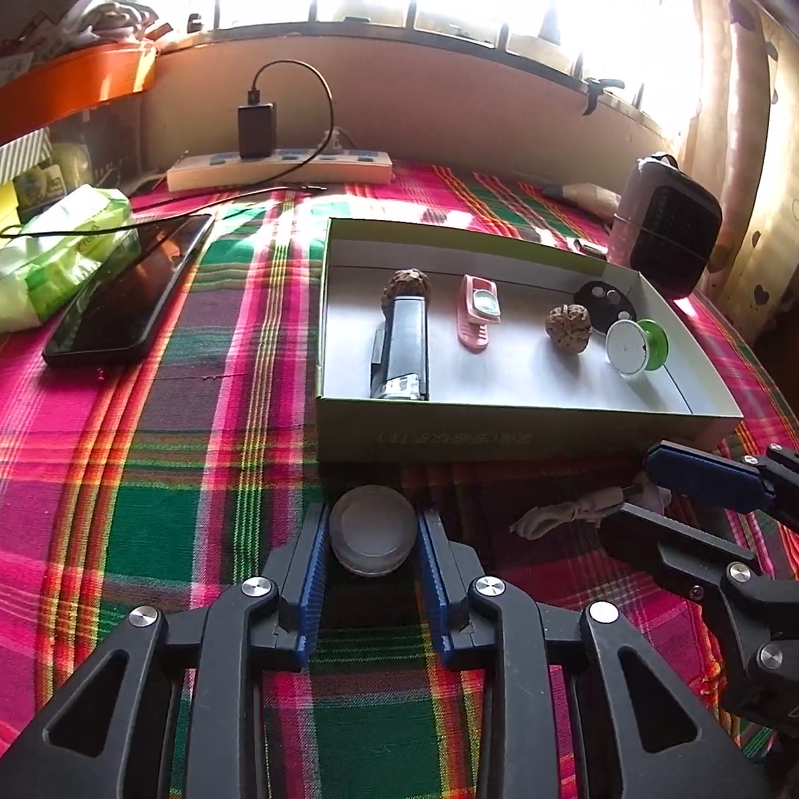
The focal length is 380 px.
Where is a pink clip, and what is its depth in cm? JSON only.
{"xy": [479, 309], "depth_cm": 17.7}
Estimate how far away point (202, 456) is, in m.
0.139
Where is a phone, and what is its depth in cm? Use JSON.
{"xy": [113, 320], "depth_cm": 17.0}
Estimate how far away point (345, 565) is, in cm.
10.8
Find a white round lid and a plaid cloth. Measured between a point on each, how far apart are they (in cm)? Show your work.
White round lid: at (372, 522), depth ≈ 11.1 cm
Plaid cloth: at (86, 495), depth ≈ 12.0 cm
Offset in the image plane ≈ 11.6 cm
Depth offset = 12.0 − 11.1 = 0.9 cm
Total distance = √(offset in the image plane² + depth offset²) = √(11.6² + 0.9²) = 11.6 cm
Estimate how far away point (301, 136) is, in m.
0.430
